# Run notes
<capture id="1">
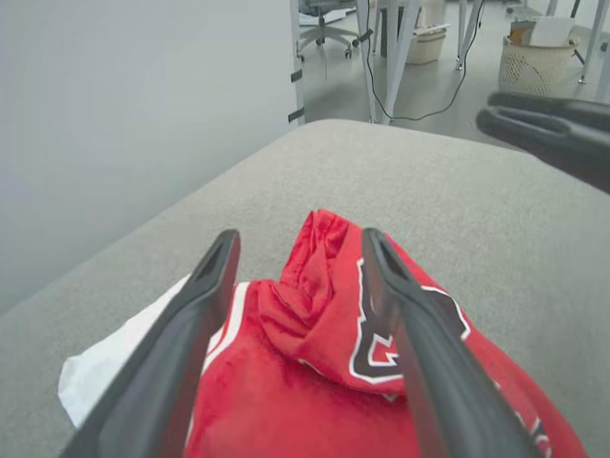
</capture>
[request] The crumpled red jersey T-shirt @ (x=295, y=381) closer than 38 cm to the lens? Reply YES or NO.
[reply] YES
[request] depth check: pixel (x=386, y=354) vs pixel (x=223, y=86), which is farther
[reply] Pixel (x=223, y=86)
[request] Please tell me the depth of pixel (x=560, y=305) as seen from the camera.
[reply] Roughly 27.8 cm
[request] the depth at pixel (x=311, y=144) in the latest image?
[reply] Roughly 56.2 cm
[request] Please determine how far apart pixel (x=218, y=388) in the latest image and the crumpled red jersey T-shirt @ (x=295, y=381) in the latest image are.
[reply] Roughly 4.9 cm
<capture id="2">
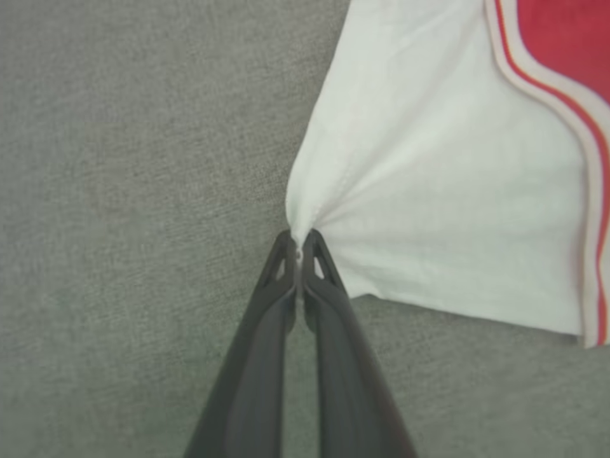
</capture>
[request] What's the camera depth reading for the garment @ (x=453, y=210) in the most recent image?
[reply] Roughly 12.0 cm
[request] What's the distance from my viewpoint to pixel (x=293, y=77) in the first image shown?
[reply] Roughly 70.8 cm
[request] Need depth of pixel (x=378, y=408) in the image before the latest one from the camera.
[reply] Roughly 18.8 cm
